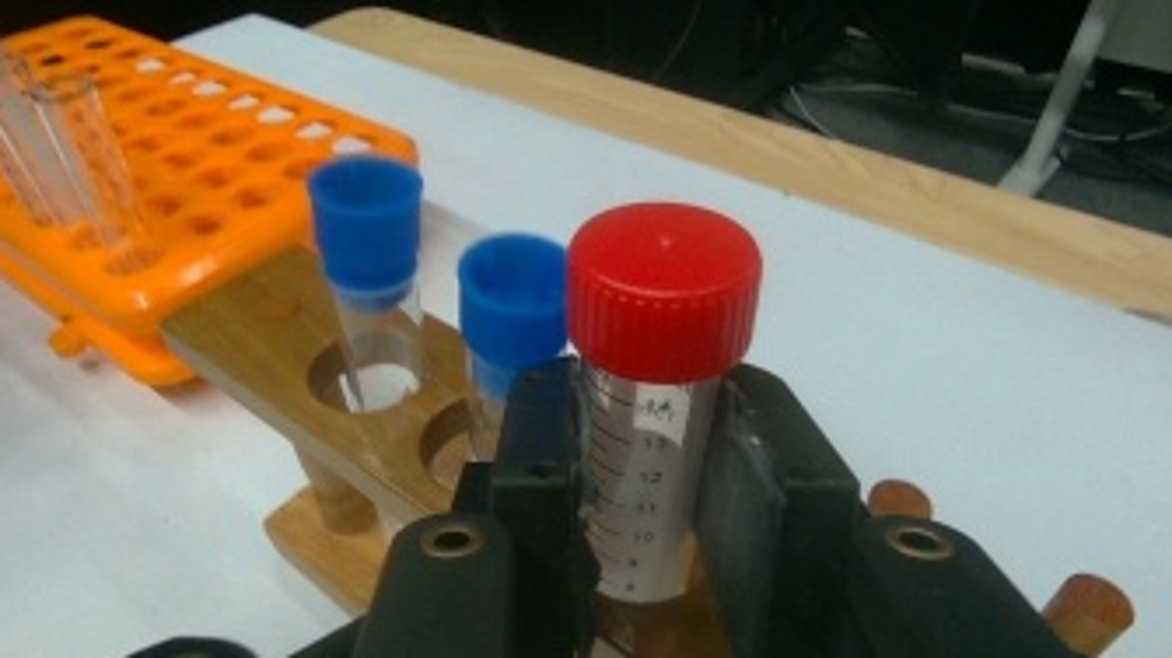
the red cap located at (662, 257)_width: 1.7cm
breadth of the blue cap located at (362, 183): 1.4cm
